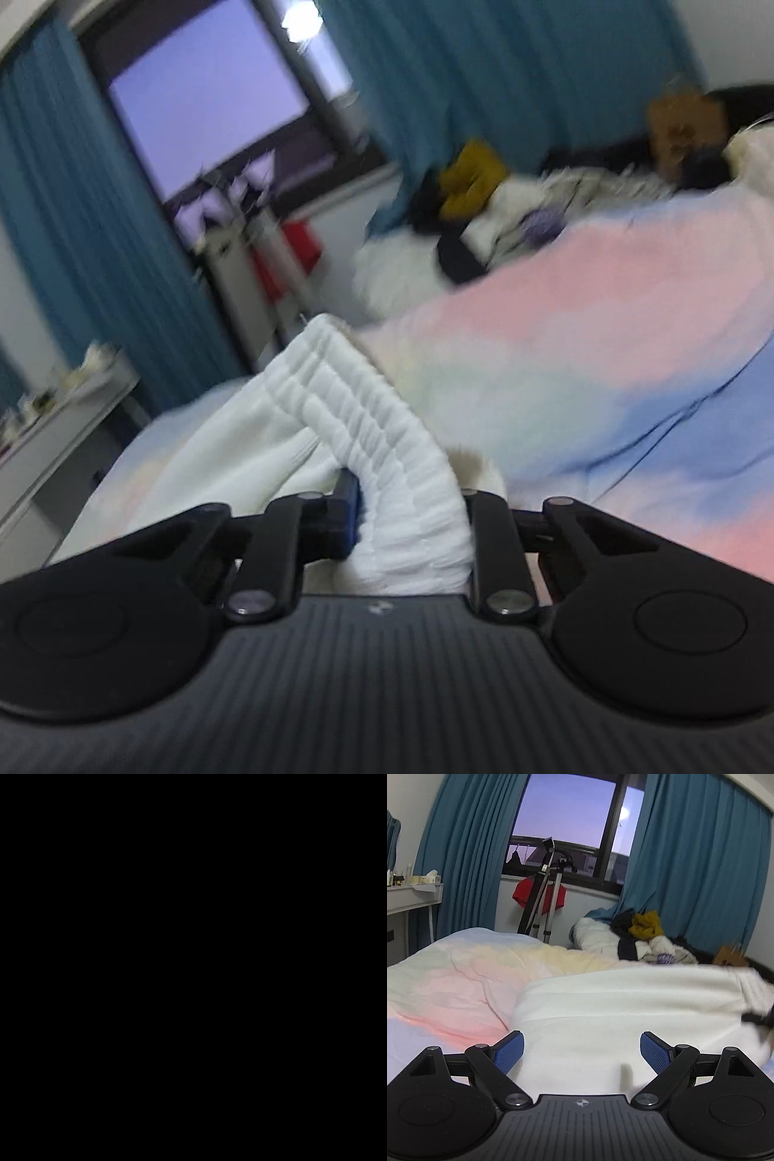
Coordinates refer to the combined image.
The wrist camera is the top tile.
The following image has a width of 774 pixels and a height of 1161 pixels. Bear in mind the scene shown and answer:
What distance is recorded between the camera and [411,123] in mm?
1328

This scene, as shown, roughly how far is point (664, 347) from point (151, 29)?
7.593ft

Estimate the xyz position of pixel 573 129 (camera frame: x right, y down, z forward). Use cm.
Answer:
(69.2, -95.2, 134.0)

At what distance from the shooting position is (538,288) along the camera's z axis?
52.8cm

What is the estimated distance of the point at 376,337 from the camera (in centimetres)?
62.8

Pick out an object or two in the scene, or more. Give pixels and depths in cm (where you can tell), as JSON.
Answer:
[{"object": "ribbed elastic waistband", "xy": [376, 429]}, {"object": "brown paper bag", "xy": [685, 125], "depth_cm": 104.5}]

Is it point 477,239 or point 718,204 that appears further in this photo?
point 477,239

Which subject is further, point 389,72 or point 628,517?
point 389,72

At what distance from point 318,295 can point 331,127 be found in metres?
0.697

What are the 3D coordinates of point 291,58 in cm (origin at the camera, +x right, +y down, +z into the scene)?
(-39.1, -134.1, 142.1)

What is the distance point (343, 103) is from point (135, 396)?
1.610 metres

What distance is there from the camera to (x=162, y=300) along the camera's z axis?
5.587 ft

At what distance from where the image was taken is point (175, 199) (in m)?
1.725

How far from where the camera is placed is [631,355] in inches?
14.17

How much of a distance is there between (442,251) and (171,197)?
53.92 inches

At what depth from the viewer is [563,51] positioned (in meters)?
1.200

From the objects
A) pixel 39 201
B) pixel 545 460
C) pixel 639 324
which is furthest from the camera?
pixel 39 201

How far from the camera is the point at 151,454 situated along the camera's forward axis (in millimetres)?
659
